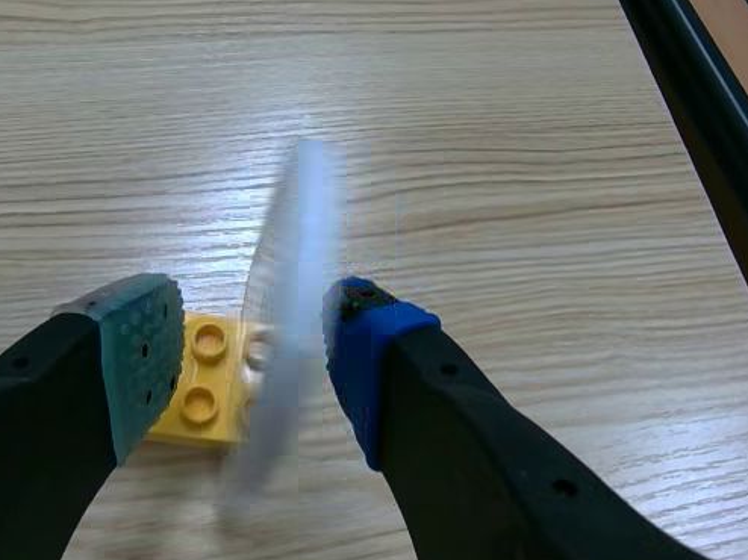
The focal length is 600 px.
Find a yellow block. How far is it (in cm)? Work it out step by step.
Location: (205, 415)
Edge pixels: (195, 446), (211, 315)
Span in pixels = √((211 − 195)² + (446 − 315)²) = 132 px
True span ≈ 3.6 cm
Distance = focal length × true span / span in pixels = 600 × 3.6 / 132 = 16.4 cm
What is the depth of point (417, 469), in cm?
7.7
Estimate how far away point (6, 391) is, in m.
0.068
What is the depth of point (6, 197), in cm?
19.0
